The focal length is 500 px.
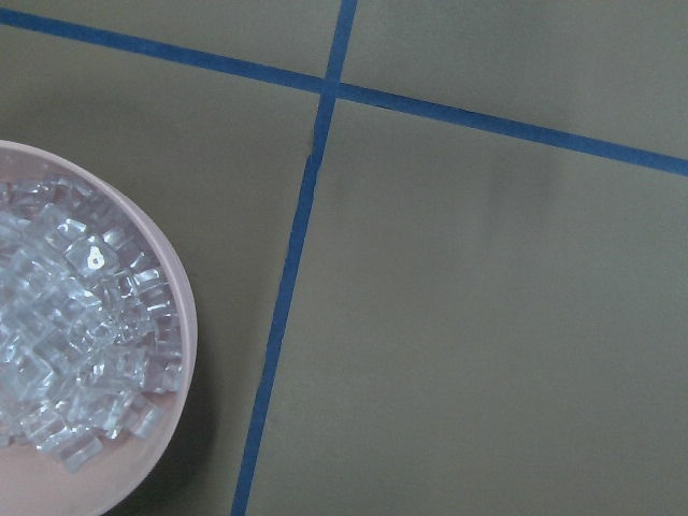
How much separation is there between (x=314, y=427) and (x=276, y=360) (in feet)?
0.17

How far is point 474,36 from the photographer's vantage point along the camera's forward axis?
0.32m

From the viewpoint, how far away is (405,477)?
0.34 meters

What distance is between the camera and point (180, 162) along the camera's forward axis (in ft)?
1.08

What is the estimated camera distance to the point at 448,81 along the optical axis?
322 millimetres

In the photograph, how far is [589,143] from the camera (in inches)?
12.74

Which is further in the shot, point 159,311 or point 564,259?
point 564,259

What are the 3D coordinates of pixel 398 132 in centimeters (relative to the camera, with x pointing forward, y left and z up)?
(32.5, -3.5, 8.1)

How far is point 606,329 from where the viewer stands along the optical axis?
0.33 metres

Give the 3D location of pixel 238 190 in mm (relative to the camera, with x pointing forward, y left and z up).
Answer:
(330, 71, 44)

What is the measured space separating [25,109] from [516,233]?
1.099 feet

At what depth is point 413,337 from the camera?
33.7 cm

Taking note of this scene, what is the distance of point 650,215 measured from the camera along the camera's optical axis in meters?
0.33

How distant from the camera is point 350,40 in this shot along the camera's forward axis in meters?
0.32

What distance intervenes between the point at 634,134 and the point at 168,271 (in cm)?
29.9

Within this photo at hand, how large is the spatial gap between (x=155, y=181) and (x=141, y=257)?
0.07m

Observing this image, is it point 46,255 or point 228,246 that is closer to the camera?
point 46,255

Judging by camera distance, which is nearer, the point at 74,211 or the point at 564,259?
the point at 74,211

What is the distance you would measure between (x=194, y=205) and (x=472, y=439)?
0.810ft

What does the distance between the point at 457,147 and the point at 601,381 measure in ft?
0.61

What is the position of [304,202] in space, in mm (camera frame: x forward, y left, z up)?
(330, 27, 36)
